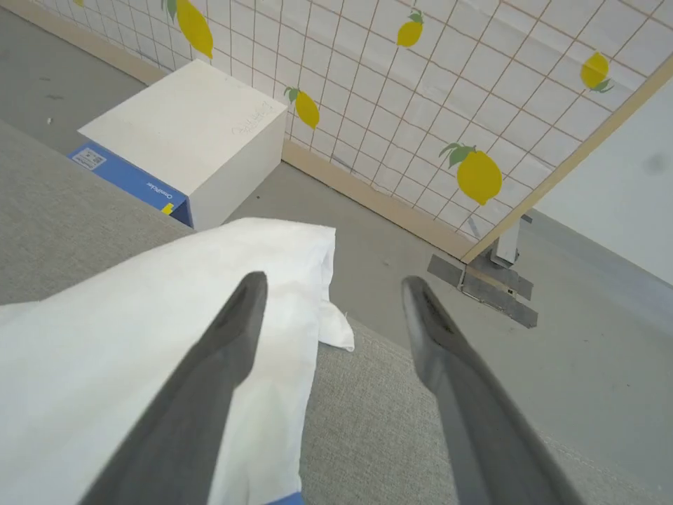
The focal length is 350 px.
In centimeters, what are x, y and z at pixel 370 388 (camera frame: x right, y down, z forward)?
(2.1, 8.5, 21.8)

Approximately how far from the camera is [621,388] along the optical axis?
0.71 m

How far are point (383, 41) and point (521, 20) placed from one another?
18.1 cm

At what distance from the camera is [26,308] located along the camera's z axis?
6.69 inches

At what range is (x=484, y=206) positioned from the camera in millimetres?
636

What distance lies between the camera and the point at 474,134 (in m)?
0.55

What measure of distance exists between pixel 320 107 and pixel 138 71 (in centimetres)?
49.4

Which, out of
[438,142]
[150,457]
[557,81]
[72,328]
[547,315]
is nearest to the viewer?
[150,457]

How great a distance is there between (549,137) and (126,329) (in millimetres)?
571

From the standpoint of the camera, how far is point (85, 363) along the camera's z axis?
160 mm

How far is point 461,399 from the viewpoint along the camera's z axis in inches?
2.70

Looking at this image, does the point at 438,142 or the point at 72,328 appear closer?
the point at 72,328

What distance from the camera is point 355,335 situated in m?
0.24

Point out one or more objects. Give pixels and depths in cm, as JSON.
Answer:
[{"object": "garment", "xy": [80, 350], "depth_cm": 16.1}, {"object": "white box", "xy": [186, 133], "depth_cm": 58.5}, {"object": "lemon-patterned screen", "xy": [432, 104], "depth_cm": 55.0}]

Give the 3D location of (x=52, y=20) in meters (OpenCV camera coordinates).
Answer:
(-0.709, -0.582, 0.797)

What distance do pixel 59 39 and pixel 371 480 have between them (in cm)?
119.8

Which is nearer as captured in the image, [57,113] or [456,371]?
[456,371]

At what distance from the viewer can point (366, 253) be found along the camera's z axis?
0.72m
